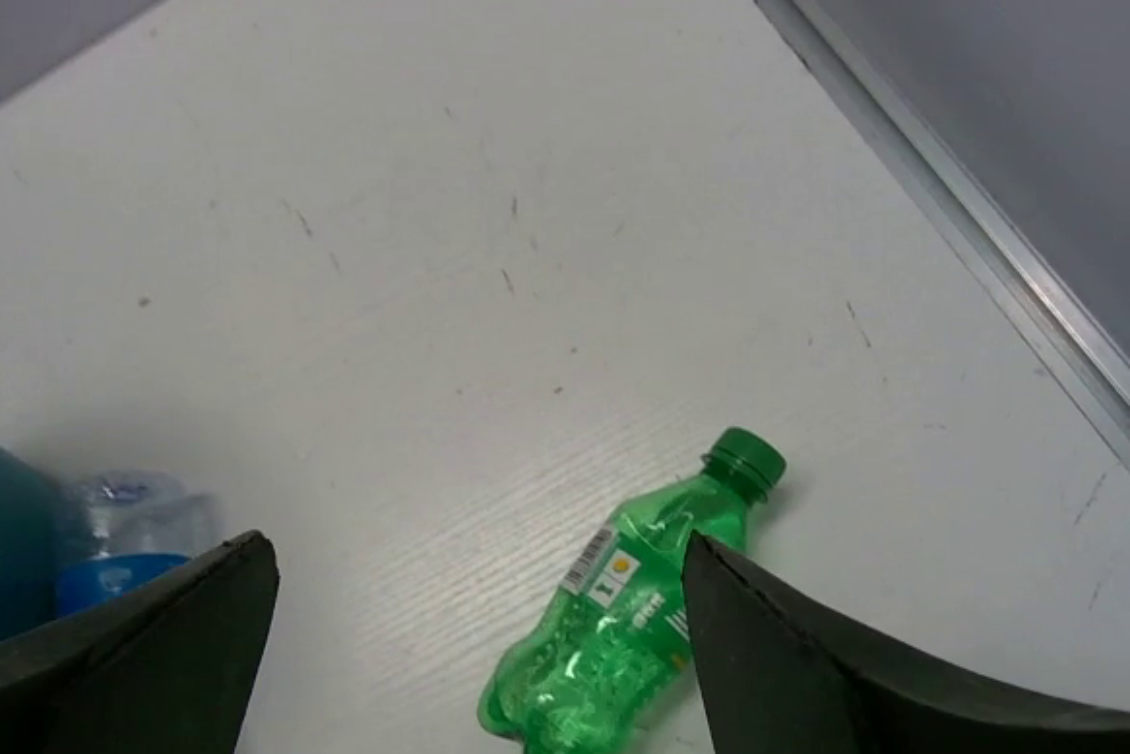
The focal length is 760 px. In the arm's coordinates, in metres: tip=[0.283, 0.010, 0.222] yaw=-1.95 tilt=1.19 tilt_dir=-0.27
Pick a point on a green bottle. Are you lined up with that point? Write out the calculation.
Green bottle: at (627, 613)
Going straight down, the gripper lands at: (603, 622)
Gap right in the image: about 0.010 m
Gap up in the image: about 0.003 m
Image right, in the arm's axes = (cos(yaw), sin(yaw)) = (cos(-1.95), sin(-1.95)) = (-0.370, -0.929)
Image up, in the arm's axes = (-sin(yaw), cos(yaw)) = (0.929, -0.370)
Move = gap right * image right + gap up * image up = 0.010 * (-0.370, -0.929) + 0.003 * (0.929, -0.370) = (-0.001, -0.010) m
Goal = tip + move = (0.283, 0.010) + (-0.001, -0.010) = (0.282, 0.000) m
Distance to move = sqrt((-0.001)^2 + (-0.010)^2) = 0.010 m
Lined up (within 0.02 m)? 0.010 < 0.02, so yes
